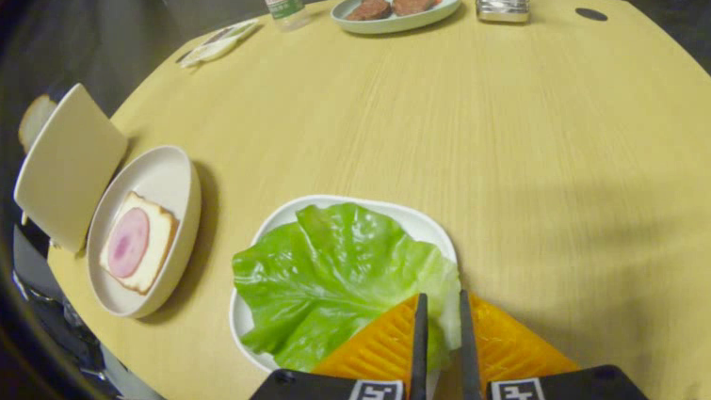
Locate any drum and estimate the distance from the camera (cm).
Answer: Not in view
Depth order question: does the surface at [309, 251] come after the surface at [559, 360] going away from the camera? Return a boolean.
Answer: True
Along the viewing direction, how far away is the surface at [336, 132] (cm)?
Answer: 27.8
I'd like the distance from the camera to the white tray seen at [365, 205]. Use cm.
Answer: 20.5
